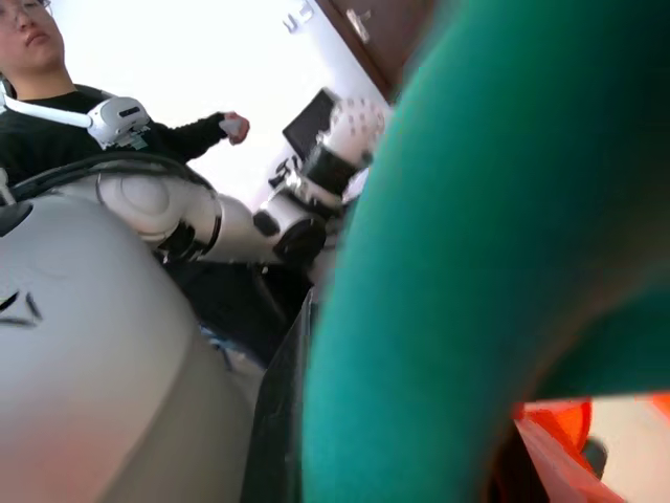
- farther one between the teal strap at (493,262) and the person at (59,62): person
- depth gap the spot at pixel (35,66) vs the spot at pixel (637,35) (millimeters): 852
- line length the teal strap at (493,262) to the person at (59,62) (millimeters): 1150
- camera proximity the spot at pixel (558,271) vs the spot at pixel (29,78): spot at pixel (558,271)
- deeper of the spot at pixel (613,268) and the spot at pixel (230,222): spot at pixel (230,222)
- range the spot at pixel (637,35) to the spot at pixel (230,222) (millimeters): 365
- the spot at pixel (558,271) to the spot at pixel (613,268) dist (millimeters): 11
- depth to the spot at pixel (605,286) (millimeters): 62
